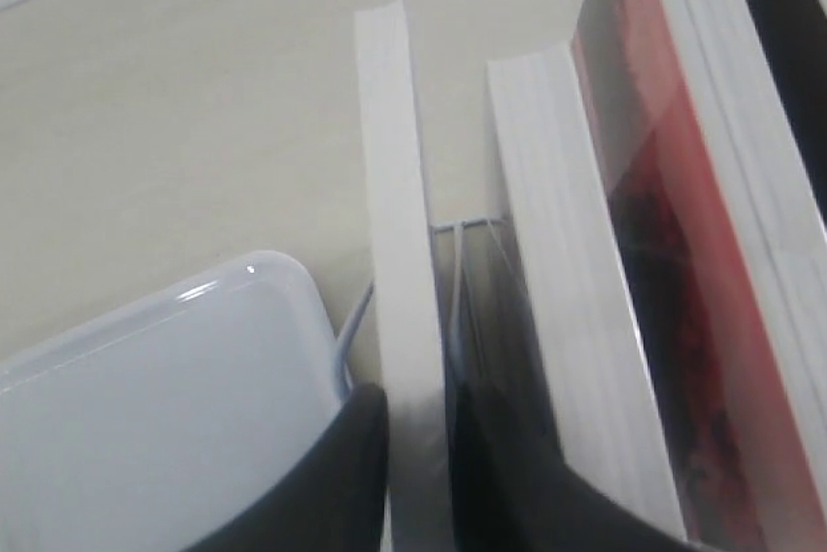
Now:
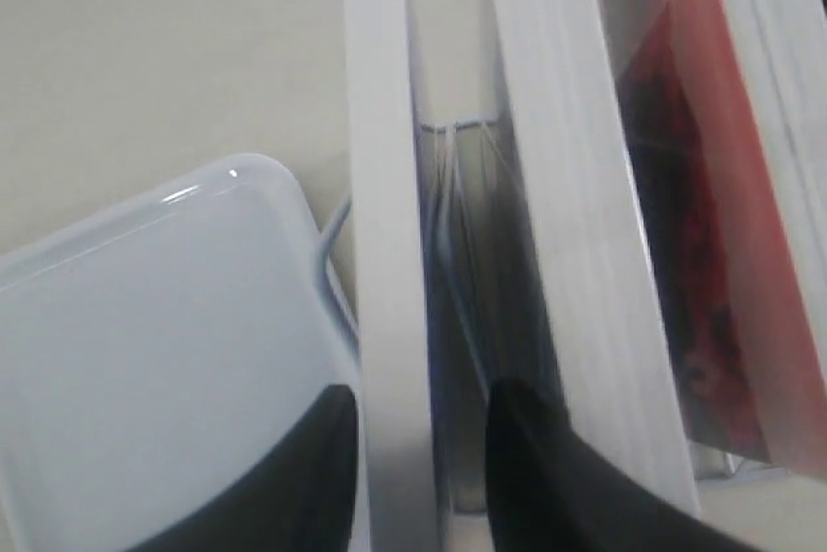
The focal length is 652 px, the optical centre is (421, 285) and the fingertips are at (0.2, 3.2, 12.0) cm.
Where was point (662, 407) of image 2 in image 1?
[660, 490]
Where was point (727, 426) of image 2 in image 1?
[732, 525]
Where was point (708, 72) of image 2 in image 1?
[694, 193]
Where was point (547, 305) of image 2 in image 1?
[550, 393]
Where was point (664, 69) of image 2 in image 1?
[653, 187]
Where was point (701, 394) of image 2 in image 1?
[705, 493]
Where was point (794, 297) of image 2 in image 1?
[782, 402]
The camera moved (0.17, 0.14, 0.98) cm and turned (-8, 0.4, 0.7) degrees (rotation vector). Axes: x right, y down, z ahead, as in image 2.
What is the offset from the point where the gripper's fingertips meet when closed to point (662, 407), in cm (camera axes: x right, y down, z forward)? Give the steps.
Match in image 1: (660, 490)
Lens distortion: too large to triangulate
Estimated depth ~ 10.5 cm
Right of the camera = (x - centre x) * depth / focal length = (662 - 421) * 10.5 / 652 = 3.9 cm
Down from the camera = (y - centre y) * depth / focal length = (407 - 285) * 10.5 / 652 = 2.0 cm
From the fingertips = (right, down, depth) - fingertips = (3.9, 2.0, 10.5) - (0.2, 3.2, 12.0) = (3.7, -1.2, -1.5) cm
Between the fingers? maybe
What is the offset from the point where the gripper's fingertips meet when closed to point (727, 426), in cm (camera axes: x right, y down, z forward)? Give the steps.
Match in image 1: (732, 525)
Lens distortion: small, but the point shifts too little to triangulate reliably
Estimated depth ~ 13.8 cm
Right of the camera = (x - centre x) * depth / focal length = (727 - 421) * 13.8 / 652 = 6.5 cm
Down from the camera = (y - centre y) * depth / focal length = (426 - 285) * 13.8 / 652 = 3.0 cm
From the fingertips = (right, down, depth) - fingertips = (6.5, 3.0, 13.8) - (0.2, 3.2, 12.0) = (6.3, -0.2, 1.8) cm
Between the fingers? no
